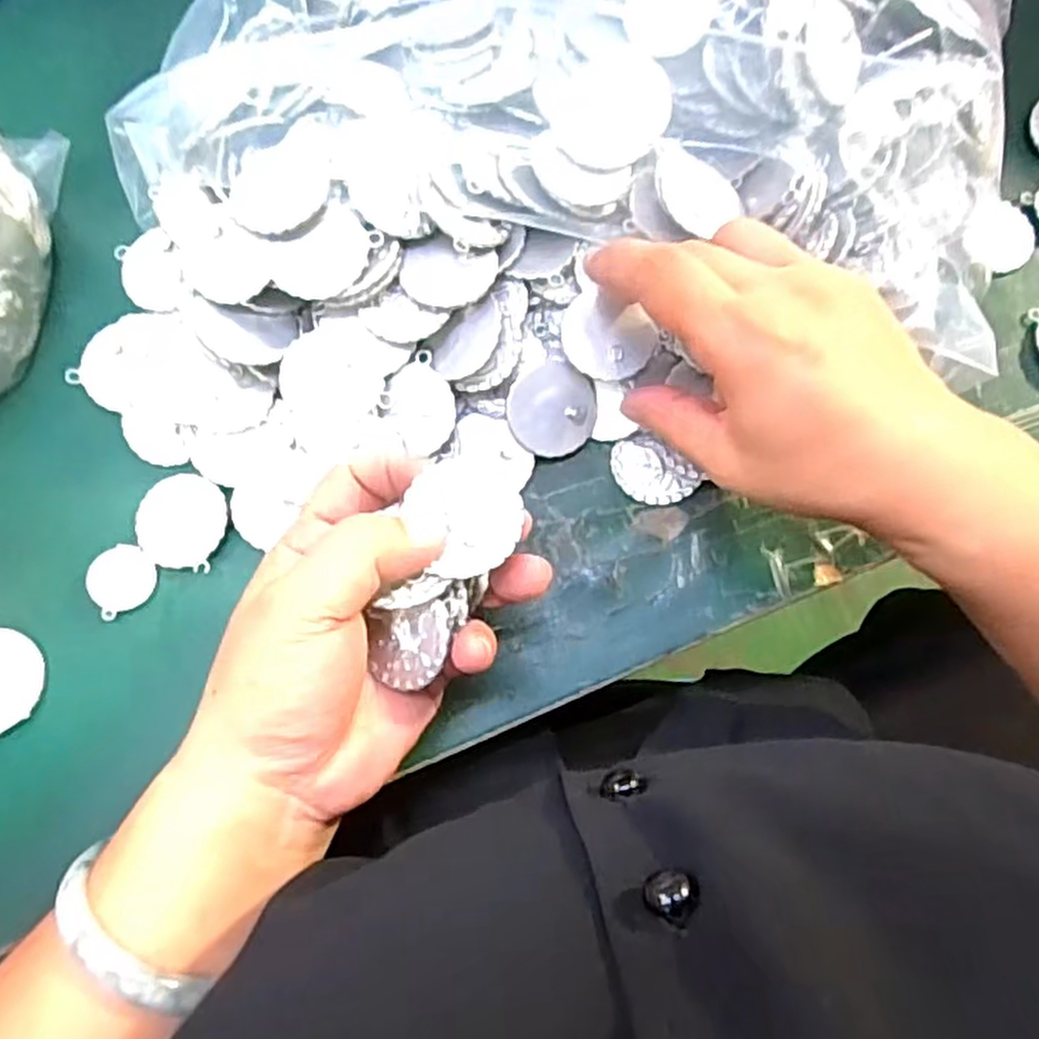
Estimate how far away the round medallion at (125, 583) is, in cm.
30.1
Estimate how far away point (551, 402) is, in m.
0.306
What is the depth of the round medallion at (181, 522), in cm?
30.6
